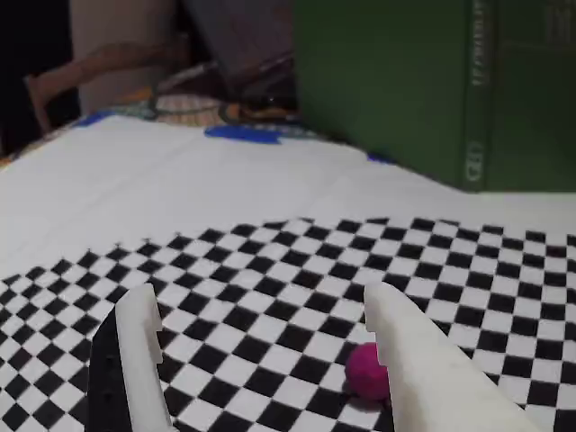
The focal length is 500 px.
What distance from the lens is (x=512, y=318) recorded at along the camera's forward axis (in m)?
0.308

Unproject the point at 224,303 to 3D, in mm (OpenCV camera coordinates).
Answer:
(-68, 63, 330)

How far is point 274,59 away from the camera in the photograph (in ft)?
2.771

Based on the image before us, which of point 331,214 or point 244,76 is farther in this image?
point 244,76

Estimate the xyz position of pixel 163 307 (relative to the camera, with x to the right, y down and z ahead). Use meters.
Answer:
(-0.113, 0.067, 0.328)

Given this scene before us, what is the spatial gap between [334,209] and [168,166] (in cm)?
21.4

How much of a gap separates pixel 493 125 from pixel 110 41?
1.343 meters

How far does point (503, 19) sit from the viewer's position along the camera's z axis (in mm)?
375

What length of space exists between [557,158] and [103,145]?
1.856 feet

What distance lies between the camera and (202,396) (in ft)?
0.855

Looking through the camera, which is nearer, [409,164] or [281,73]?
[409,164]

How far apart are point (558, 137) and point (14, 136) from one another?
47.17 inches

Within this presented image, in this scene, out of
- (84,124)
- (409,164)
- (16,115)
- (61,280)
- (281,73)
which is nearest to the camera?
(61,280)

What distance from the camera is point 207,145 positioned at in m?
0.594

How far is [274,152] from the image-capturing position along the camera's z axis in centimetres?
56.5

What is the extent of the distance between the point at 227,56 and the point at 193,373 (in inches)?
22.79

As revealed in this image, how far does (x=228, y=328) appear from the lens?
1.013 ft

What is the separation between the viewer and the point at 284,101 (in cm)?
70.1

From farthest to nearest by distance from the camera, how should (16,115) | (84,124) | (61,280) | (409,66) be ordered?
(16,115) > (84,124) > (409,66) > (61,280)

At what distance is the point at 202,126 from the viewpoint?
2.142 ft

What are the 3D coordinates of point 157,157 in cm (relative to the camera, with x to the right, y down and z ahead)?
(-20.0, -6.6, 56.6)

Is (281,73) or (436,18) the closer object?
(436,18)

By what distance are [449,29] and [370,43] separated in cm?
10.7
